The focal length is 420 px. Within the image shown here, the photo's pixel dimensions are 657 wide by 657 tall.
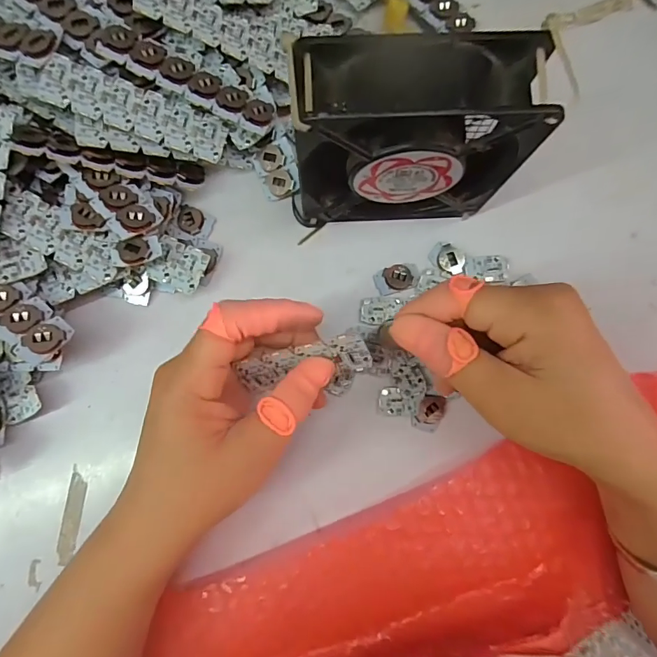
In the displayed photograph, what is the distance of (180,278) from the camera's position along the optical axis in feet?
0.90

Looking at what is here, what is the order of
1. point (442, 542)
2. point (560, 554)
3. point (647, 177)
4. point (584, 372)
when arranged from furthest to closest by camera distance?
point (647, 177) → point (560, 554) → point (442, 542) → point (584, 372)

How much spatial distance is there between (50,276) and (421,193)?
0.771 feet

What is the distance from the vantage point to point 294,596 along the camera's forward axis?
22.4 centimetres

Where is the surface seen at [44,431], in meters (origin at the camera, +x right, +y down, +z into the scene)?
(-0.184, 0.067, 0.275)

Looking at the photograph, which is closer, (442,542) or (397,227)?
(442,542)

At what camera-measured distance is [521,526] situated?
237 millimetres

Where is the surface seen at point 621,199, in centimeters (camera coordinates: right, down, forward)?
(20.7, -9.1, 30.0)

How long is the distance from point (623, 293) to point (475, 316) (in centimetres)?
16.6

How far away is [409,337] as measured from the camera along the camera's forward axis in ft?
0.68

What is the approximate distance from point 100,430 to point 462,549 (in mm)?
232

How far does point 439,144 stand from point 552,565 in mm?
246

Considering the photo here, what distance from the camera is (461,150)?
21.2 cm

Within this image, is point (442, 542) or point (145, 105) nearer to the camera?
point (442, 542)

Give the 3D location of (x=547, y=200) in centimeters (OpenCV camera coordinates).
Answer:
(15.6, -9.1, 30.2)

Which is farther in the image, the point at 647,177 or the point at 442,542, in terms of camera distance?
the point at 647,177

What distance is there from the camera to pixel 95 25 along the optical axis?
0.852 feet

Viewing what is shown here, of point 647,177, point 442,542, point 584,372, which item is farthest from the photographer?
point 647,177

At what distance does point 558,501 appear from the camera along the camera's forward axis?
242 mm

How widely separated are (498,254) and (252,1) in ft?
0.77

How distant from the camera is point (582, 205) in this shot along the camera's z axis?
300 mm

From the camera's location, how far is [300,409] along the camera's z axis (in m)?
0.21

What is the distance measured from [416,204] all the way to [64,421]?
0.27 metres
